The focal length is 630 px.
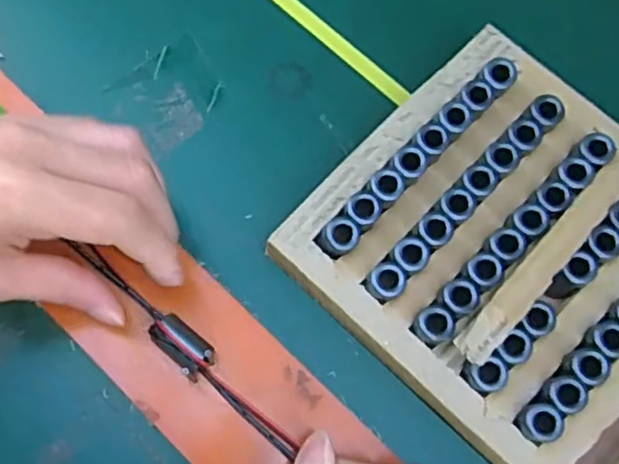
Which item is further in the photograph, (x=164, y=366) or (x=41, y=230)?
(x=164, y=366)

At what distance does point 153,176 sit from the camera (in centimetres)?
27.2

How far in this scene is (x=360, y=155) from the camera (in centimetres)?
33.8

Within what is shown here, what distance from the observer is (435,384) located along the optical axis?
0.991 ft

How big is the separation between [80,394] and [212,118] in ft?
0.553

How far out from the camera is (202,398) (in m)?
0.304

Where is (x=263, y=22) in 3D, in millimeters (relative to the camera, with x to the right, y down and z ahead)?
(-28, -124, 385)

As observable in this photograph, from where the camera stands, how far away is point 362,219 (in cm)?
31.4

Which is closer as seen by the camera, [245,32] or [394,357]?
[394,357]

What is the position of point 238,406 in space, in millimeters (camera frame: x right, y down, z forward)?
(-33, 82, 289)

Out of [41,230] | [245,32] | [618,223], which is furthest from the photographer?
[245,32]

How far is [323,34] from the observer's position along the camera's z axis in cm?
38.8

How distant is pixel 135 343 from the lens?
31.0 cm

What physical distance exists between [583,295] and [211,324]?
183 mm

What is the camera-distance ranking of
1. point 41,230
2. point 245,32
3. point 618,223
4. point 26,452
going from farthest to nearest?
point 245,32 > point 618,223 > point 26,452 > point 41,230

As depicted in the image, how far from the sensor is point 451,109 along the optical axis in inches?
13.40

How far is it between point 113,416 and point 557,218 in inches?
9.38

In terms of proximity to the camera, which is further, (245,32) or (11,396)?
(245,32)

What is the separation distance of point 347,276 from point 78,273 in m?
0.129

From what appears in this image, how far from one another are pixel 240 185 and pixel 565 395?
0.191 meters

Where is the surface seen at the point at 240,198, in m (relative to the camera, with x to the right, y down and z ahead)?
(-0.039, -0.018, 0.347)

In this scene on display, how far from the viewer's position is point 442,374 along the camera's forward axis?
0.303 meters

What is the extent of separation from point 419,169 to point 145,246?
0.145m
